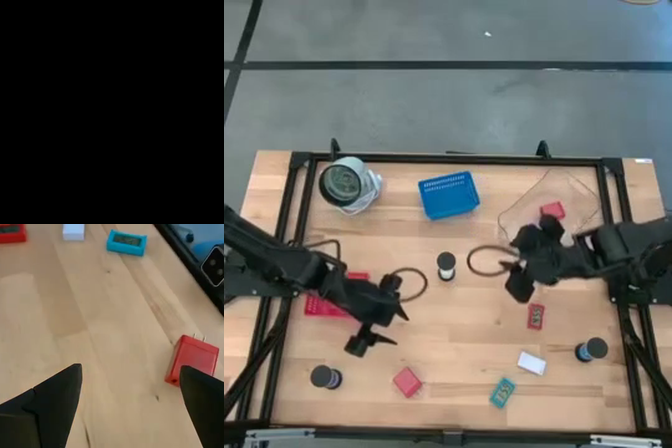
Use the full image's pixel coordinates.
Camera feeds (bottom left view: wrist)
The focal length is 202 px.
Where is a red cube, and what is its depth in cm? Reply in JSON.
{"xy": [194, 359], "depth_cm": 22.5}
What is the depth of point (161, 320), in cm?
27.8
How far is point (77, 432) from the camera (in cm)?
21.1
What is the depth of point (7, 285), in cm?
29.5
